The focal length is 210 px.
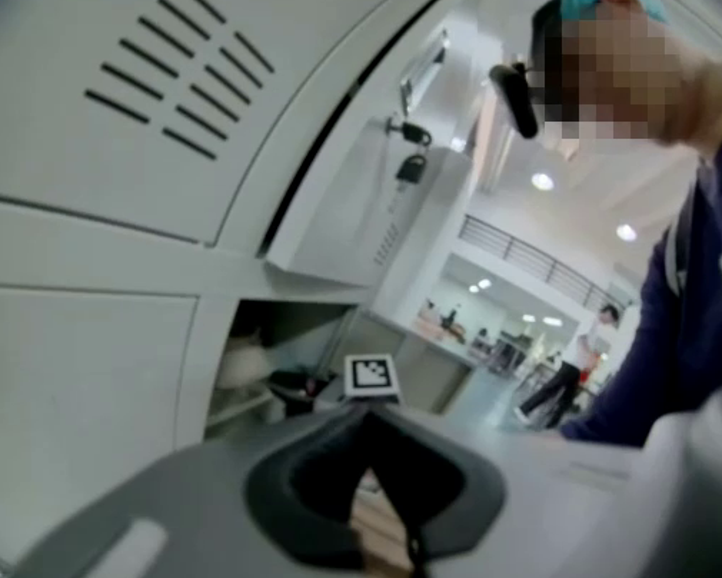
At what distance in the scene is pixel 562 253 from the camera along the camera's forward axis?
4.436m

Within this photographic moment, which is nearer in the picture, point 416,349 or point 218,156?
point 218,156

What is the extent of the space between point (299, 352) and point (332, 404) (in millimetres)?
255

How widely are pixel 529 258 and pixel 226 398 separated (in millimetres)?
6597

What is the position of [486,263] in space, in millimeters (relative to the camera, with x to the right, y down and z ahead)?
(3361, -701, 5264)

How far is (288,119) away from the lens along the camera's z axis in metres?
0.104

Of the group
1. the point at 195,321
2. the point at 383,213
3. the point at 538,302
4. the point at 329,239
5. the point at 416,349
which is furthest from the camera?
the point at 538,302

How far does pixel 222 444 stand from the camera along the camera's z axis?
0.057 metres

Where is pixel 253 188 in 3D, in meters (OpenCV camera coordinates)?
(-0.061, -0.058, 0.111)

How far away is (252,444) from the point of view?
0.196 feet

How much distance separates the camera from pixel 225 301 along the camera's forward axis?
0.128 metres

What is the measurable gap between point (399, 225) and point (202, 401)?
1.065ft

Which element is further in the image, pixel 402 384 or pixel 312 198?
pixel 402 384

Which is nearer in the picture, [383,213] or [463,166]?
[383,213]

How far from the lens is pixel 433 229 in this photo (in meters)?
0.391

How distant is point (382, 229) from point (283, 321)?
12.50 inches

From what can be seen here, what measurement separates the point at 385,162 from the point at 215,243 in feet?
0.501

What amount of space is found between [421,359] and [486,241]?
606.3 cm

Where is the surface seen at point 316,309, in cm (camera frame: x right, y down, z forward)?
(-9.3, 4.3, 44.2)

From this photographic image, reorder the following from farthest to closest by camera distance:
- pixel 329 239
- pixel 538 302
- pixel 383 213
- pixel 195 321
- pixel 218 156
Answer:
pixel 538 302 > pixel 383 213 > pixel 329 239 > pixel 195 321 > pixel 218 156

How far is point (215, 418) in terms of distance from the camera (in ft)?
0.762

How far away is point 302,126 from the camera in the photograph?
11.4 centimetres

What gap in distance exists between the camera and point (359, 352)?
14.98 inches
